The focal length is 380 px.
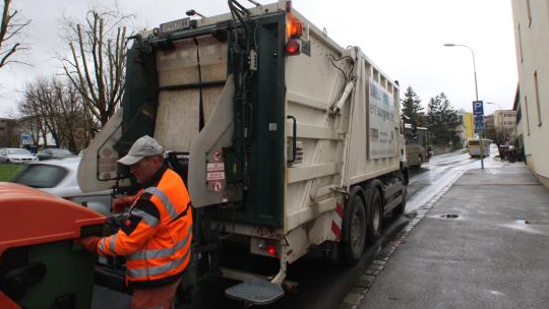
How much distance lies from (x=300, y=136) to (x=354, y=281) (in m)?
2.03

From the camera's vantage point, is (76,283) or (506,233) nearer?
(76,283)

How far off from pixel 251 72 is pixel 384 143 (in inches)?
156

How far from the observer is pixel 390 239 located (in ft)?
21.7

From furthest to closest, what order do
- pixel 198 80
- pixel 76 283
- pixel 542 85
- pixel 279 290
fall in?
pixel 542 85 → pixel 198 80 → pixel 279 290 → pixel 76 283

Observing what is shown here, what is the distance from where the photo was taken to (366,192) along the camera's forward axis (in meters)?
5.57

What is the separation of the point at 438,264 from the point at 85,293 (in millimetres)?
4480

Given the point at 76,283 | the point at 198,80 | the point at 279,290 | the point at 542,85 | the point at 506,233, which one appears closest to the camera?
the point at 76,283

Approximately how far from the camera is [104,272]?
9.38ft

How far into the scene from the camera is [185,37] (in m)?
3.97

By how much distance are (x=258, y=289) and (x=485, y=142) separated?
46171mm

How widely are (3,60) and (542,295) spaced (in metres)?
24.3

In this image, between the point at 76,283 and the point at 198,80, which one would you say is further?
the point at 198,80

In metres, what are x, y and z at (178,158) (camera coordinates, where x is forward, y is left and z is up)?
(4.09, 1.04, -0.04)

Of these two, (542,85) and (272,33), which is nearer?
(272,33)

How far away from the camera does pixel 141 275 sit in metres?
2.37

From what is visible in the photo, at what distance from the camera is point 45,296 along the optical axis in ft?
7.36

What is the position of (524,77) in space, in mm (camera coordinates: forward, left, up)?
(15683, -10245, 3158)

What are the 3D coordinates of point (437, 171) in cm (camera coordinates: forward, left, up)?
(2142, -915, -93)

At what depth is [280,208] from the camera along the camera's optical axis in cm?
342

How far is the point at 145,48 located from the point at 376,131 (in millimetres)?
3756

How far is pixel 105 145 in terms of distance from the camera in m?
4.17

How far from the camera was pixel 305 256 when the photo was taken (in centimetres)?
536
